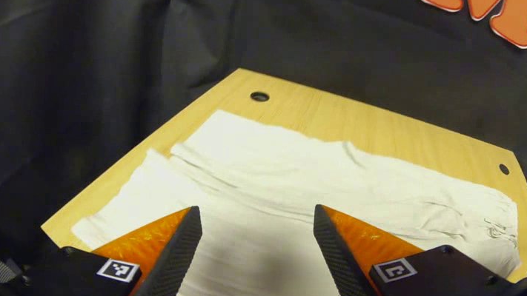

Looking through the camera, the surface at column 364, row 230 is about 4.6 inches away.
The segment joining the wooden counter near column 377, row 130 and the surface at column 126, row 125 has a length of 32.3 inches.
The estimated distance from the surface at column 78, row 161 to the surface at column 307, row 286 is 30.8 inches.
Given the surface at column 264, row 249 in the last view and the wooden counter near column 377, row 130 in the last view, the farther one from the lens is the wooden counter near column 377, row 130 in the last view.
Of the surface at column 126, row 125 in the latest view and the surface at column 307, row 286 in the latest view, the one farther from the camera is the surface at column 126, row 125 in the latest view.
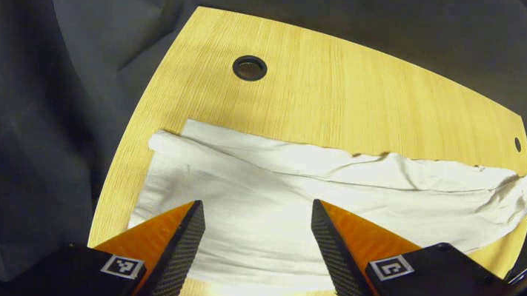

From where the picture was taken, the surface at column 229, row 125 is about 13.4 inches away.
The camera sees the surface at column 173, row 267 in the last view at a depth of 3.5 inches.
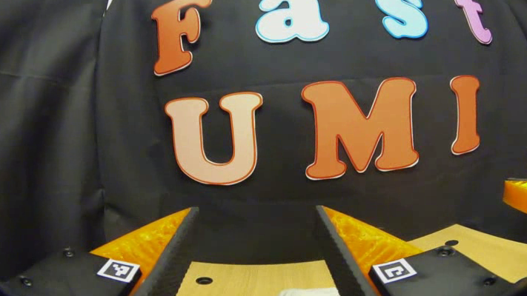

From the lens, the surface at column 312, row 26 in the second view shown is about 17.2 inches away.
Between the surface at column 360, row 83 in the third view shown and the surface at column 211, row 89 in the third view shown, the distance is 19.1 inches.
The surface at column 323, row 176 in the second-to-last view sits 13.0 inches from the camera.
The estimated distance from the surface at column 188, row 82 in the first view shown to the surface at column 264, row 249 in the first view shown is 25.0 inches.
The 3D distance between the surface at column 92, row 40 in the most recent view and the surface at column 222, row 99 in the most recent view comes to 25.0 inches.
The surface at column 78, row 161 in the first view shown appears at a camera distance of 24.8 inches.
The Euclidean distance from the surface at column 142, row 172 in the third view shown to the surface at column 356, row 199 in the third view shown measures 28.8 inches.
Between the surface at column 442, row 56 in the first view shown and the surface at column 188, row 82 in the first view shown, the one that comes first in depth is the surface at column 442, row 56 in the first view shown.
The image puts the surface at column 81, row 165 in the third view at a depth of 26.1 inches.
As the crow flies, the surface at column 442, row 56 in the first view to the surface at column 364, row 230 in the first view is 27.2 inches.
